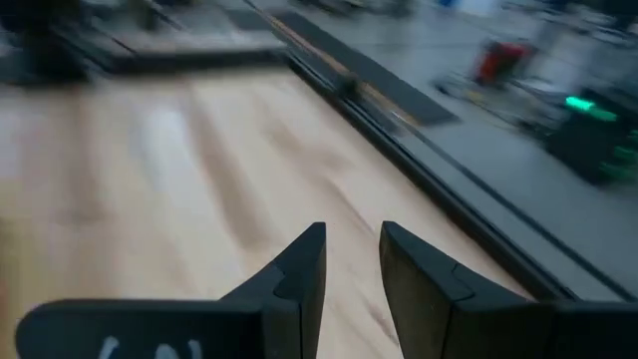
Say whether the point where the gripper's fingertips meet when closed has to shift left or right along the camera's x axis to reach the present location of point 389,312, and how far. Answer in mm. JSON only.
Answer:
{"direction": "right", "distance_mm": 44}

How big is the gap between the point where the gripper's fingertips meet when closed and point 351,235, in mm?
215

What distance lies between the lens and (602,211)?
6.188ft

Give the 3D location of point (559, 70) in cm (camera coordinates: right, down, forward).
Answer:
(233.5, -110.3, 315.0)

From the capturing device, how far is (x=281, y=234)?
308 mm

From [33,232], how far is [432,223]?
0.37 m

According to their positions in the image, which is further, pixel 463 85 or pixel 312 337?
pixel 463 85

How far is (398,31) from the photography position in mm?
4111

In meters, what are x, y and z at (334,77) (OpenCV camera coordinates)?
(0.020, -0.179, 0.552)

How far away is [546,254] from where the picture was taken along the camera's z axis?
154.9cm

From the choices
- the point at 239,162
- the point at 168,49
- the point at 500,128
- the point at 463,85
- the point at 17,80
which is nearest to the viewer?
the point at 239,162

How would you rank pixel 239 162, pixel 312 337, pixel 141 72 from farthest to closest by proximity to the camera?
pixel 141 72, pixel 239 162, pixel 312 337

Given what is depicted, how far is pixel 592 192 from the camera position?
2027 millimetres

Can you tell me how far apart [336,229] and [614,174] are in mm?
2531

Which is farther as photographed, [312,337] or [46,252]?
[46,252]

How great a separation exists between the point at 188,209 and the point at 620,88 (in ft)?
9.27

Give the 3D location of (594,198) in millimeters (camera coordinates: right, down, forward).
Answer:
(1686, 104, 1982)

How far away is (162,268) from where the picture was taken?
0.858 feet

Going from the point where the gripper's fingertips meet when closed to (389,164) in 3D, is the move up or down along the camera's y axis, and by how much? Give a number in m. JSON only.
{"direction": "up", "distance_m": 0.042}

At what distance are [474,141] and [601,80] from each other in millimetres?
968

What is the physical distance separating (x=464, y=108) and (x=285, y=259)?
2.95 m

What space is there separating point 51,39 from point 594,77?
9.963 ft

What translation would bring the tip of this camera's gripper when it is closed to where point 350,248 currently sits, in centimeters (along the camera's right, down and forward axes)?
(1.6, 4.5, 19.9)

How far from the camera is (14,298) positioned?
0.23 meters

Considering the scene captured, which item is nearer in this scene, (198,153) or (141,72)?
(198,153)

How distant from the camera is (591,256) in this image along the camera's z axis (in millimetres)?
1589

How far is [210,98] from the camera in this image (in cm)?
48.4
